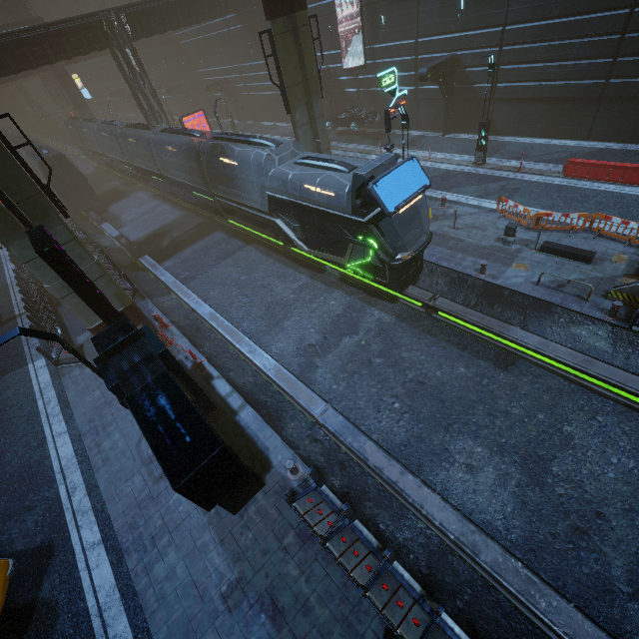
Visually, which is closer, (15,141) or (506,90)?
(506,90)

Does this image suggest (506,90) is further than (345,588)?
Yes

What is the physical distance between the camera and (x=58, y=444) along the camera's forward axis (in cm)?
1173

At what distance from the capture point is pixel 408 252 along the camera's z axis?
1249cm

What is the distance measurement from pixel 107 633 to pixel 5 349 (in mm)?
15768

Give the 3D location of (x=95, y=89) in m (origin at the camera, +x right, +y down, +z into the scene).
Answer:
(-56.04, -57.53, 79.88)

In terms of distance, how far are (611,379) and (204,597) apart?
12678 millimetres

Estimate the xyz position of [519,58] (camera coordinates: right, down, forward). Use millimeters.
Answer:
(12110, -15795, 19328)

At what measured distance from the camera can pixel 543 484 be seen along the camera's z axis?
8.74 m

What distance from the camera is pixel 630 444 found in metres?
8.98

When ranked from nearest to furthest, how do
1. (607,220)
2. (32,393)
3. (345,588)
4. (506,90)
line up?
1. (345,588)
2. (607,220)
3. (32,393)
4. (506,90)

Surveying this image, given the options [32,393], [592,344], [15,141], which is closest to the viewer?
[592,344]

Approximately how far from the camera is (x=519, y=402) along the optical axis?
34.2 ft

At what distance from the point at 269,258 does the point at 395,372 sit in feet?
37.1

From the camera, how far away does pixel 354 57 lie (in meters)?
26.8

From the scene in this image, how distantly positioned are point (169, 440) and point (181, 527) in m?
4.16

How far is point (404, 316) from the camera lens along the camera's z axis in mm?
14102

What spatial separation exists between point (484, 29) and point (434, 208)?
41.2ft

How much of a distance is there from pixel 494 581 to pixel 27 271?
30.0m

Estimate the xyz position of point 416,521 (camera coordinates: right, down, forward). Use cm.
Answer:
(265, 550, 870)

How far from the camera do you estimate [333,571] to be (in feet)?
24.6

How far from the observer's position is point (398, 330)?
13578 mm

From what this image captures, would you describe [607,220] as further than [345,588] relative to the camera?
Yes
